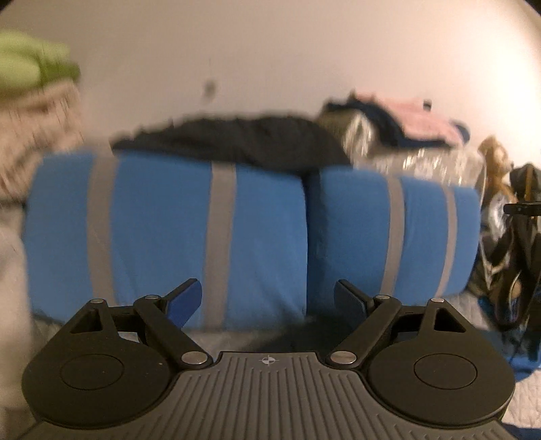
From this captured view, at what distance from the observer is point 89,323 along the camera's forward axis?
72 millimetres

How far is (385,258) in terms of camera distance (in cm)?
49.3

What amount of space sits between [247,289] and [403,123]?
0.523 m

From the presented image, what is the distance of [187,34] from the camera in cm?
53.3

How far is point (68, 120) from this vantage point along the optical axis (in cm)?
43.9

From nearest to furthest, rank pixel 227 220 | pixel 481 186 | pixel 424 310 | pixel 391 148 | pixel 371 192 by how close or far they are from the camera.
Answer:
1. pixel 424 310
2. pixel 227 220
3. pixel 371 192
4. pixel 391 148
5. pixel 481 186

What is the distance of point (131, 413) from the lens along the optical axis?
0.037m

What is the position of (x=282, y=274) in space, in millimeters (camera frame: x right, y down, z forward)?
(27, 85, 449)

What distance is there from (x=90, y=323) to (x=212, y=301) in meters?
0.356

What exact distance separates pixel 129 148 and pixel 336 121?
1.627 ft

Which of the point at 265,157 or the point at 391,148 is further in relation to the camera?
the point at 391,148

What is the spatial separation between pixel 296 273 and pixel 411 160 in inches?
17.71

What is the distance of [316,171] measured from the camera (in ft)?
1.579

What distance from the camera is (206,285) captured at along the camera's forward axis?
40.7 cm

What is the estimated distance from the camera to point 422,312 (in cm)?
7.8

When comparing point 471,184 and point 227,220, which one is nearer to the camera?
point 227,220

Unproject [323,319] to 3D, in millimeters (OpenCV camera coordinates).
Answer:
(118, 192, 493)

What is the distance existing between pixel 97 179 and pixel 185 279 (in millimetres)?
223

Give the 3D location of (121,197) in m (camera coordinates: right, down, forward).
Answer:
(-0.232, -0.047, 0.352)

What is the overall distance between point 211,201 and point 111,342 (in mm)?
356

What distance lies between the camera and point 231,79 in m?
0.616

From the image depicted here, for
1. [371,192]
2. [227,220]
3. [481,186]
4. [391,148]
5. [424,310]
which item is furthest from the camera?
[481,186]

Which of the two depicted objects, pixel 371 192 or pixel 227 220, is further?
pixel 371 192
